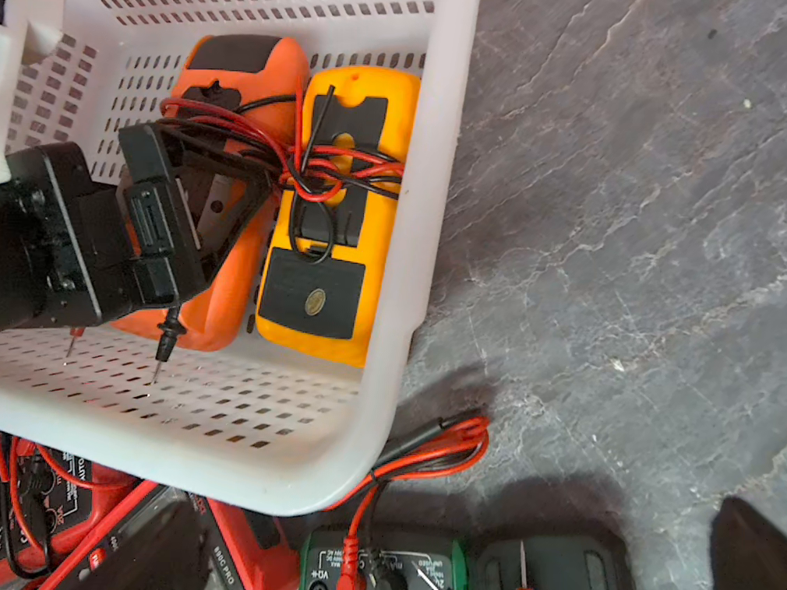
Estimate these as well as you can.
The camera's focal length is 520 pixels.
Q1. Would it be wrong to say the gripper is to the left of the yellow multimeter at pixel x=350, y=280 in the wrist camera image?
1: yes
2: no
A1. 1: yes

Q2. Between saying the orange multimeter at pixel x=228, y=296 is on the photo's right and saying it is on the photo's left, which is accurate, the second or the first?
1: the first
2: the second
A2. 2: the second

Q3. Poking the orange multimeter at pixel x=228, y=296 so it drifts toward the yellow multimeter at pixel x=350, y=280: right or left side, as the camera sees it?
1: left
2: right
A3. 1: left

